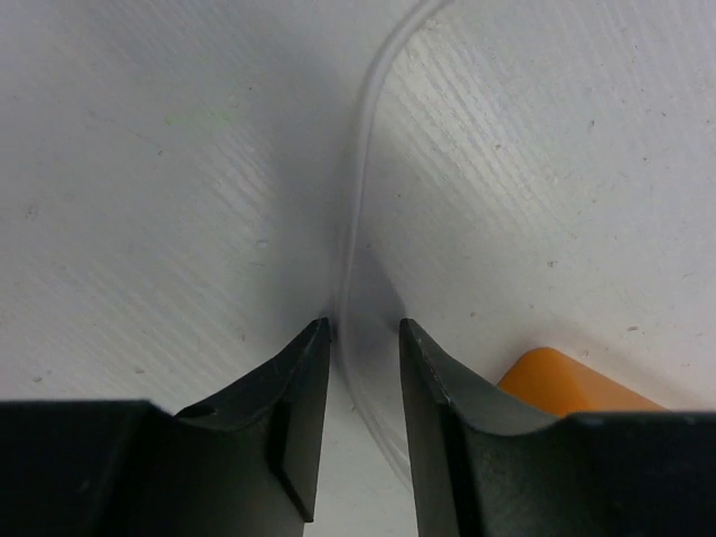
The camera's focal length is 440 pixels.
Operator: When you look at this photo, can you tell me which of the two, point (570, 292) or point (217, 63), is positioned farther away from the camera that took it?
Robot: Point (570, 292)
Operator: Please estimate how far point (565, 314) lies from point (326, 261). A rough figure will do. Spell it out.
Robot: Eighty-five millimetres
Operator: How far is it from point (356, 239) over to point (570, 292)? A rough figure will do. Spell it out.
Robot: Seventy-five millimetres
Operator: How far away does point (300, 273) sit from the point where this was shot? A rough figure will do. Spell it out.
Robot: One hundred thirty-nine millimetres
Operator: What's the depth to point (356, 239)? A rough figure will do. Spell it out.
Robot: One hundred thirty-five millimetres
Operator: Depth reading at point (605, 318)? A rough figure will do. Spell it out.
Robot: One hundred fifty-four millimetres
